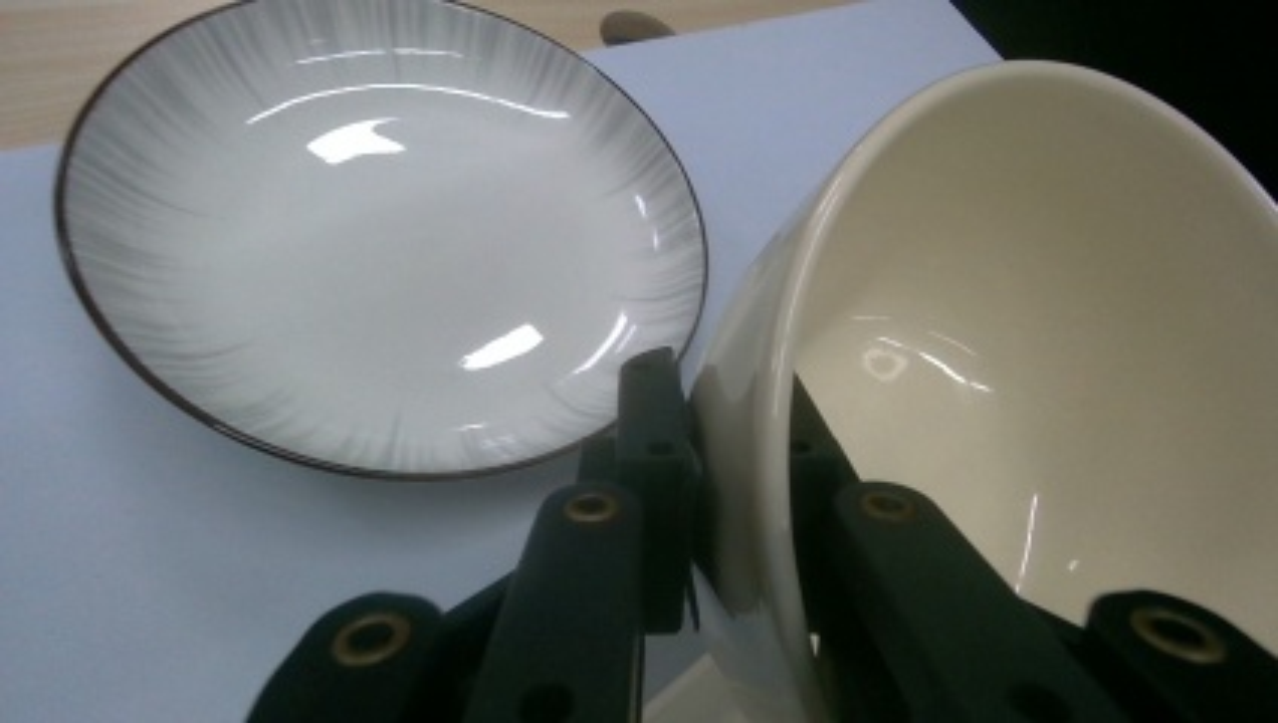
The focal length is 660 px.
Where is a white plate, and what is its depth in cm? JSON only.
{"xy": [378, 218], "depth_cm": 21.6}
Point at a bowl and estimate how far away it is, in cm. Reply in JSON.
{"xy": [1008, 293], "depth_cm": 12.5}
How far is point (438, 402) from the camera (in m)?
0.20
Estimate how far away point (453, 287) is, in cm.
21.5
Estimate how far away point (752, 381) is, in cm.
7.3
